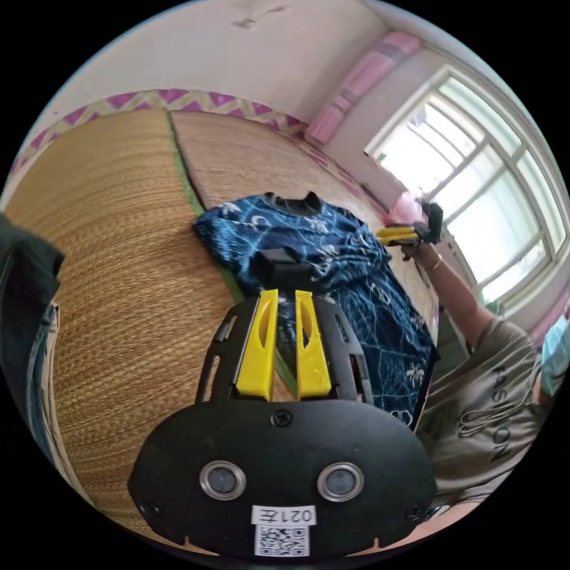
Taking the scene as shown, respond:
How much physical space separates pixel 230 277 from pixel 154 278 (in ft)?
0.343

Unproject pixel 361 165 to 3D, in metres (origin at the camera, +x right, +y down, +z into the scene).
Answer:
(0.709, -1.186, 1.241)

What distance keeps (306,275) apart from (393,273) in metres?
0.479

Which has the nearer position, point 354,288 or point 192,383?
point 192,383

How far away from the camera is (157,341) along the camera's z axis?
0.144 m

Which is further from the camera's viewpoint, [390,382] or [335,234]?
[335,234]

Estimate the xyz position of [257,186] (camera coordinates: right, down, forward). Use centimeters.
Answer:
(-8.3, -29.0, 41.3)

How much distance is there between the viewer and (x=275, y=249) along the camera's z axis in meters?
0.296

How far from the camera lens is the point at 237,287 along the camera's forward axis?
8.88 inches

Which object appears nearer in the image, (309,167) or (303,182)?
(303,182)

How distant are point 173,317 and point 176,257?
0.087 m

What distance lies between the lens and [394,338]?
0.368m

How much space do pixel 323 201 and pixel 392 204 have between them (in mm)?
1178

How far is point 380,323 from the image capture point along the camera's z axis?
1.185ft

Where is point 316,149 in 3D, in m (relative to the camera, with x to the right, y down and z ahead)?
(0.305, -1.464, 1.366)

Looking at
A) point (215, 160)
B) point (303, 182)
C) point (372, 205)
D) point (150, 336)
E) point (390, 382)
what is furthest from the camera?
point (372, 205)

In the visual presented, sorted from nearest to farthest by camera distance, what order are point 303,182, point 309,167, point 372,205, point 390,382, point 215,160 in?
point 390,382
point 215,160
point 303,182
point 309,167
point 372,205

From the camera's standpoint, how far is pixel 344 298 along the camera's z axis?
0.332 m

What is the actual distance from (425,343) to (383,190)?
139.6cm

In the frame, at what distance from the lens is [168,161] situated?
0.944 feet

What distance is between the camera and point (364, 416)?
4.4 cm

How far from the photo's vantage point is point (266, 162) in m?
0.548

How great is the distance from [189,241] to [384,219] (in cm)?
119.2
